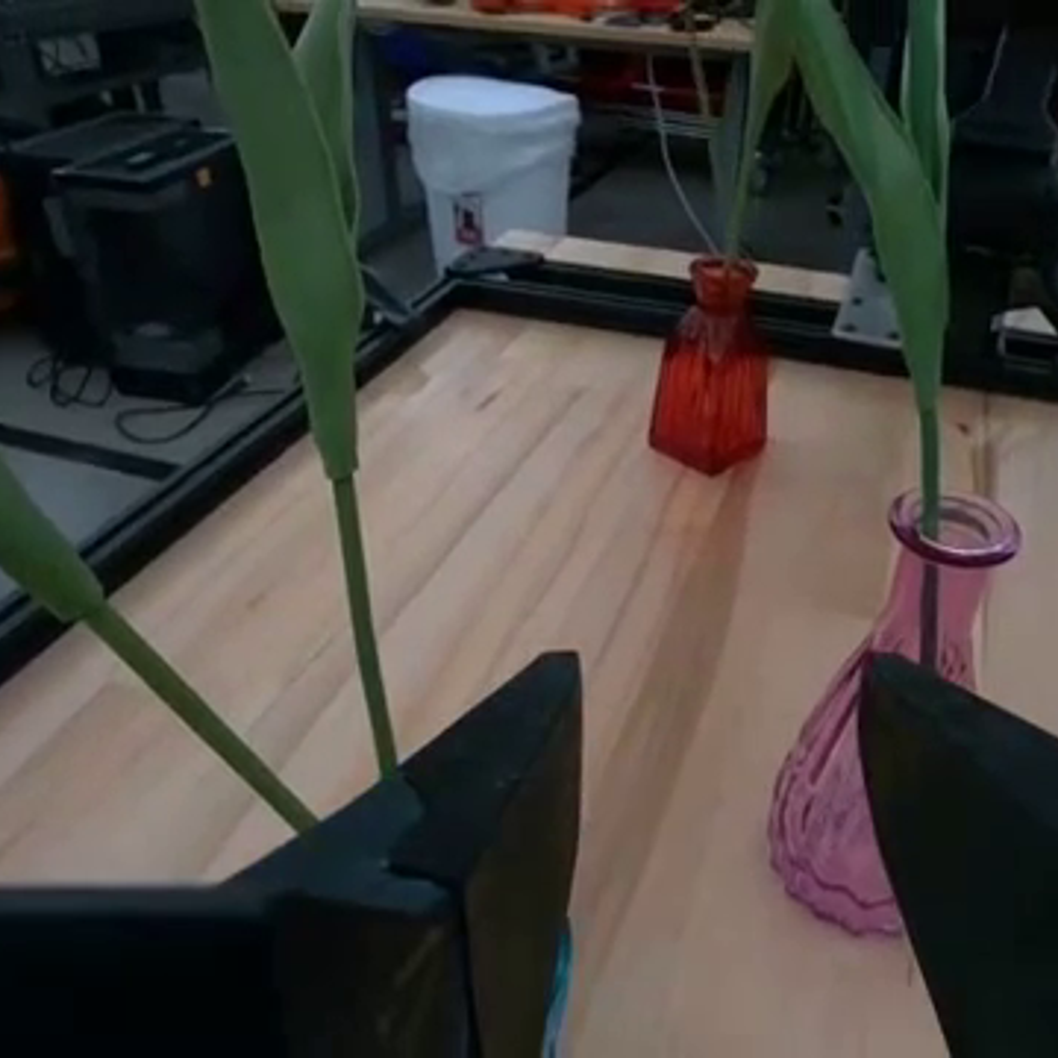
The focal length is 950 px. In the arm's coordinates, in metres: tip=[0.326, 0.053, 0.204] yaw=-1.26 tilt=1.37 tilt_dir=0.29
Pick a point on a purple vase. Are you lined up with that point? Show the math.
Purple vase: at (824, 850)
Going straight down, the gripper lands: below the picture
Error right in the picture ≈ 0.059 m
Error up in the picture ≈ 0.128 m
Picture right, in the arm's axes = (cos(yaw), sin(yaw)) = (cos(-1.26), sin(-1.26)) = (0.306, -0.952)
Picture up, in the arm's axes = (-sin(yaw), cos(yaw)) = (0.952, 0.306)
Move = error right × picture right + error up × picture up = 0.059 × (0.306, -0.952) + 0.128 × (0.952, 0.306) = (0.140, -0.017) m
Target = tip + move = (0.326, 0.053) + (0.140, -0.017) = (0.466, 0.036) m
Distance to move = √(0.140² + (-0.017)²) = 0.141 m
Lined up (within 0.02 m)? 0.141 ≥ 0.02, so no
